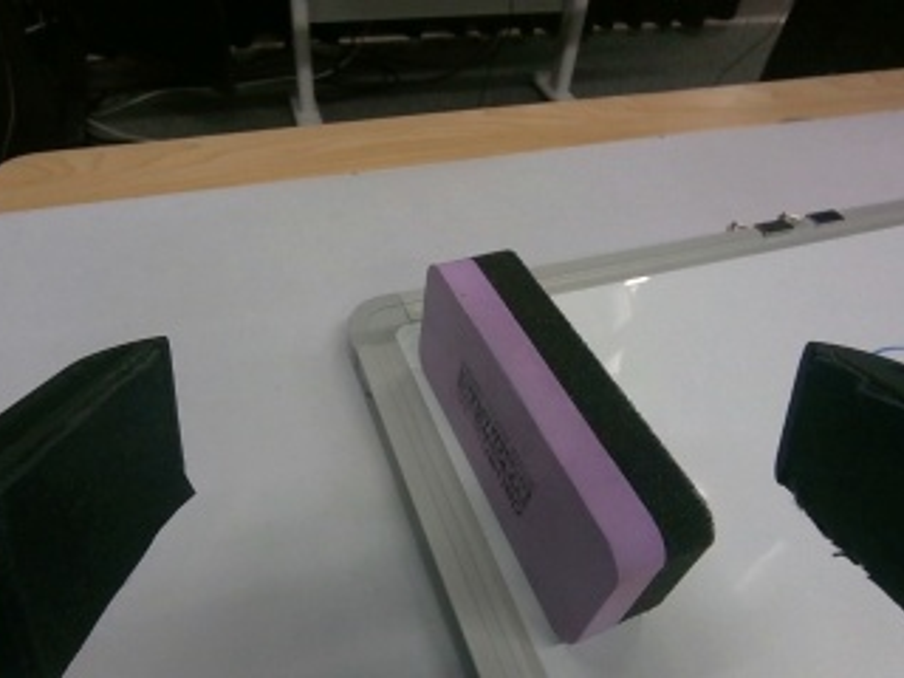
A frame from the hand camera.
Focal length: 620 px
The real-world length of the purple rectangular magnetic whiteboard eraser comes to approximately 4.3 inches.
